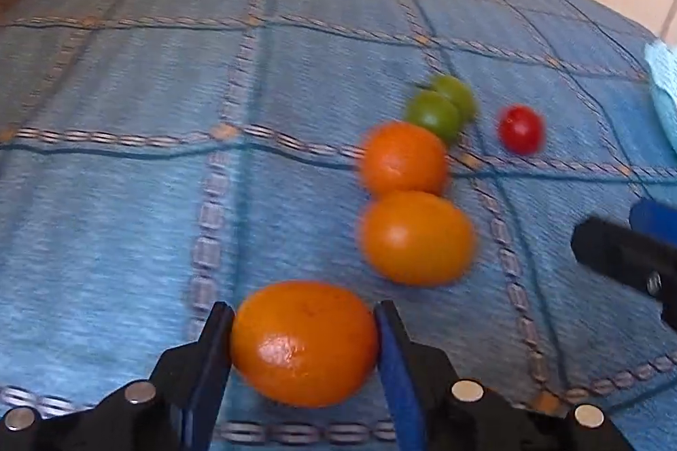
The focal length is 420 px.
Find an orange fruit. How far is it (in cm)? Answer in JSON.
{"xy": [306, 346], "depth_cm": 10.3}
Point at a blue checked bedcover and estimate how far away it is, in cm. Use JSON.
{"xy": [139, 153], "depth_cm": 18.6}
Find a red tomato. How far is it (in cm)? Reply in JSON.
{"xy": [521, 129], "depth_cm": 20.3}
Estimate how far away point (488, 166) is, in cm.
20.7
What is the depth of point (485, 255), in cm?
16.9
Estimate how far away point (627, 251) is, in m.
0.103
